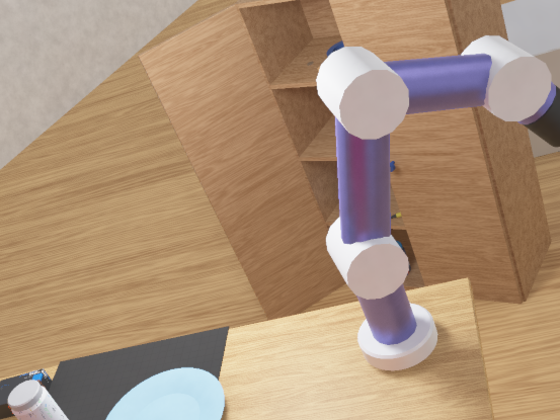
From where the picture was taken, point column 404, row 45 is about 1.86 m away.
Out of point column 411, row 373 and point column 99, row 375, the one further from the camera is point column 99, row 375.
The jar at column 41, row 416 has a depth from the camera of 1.35 m.
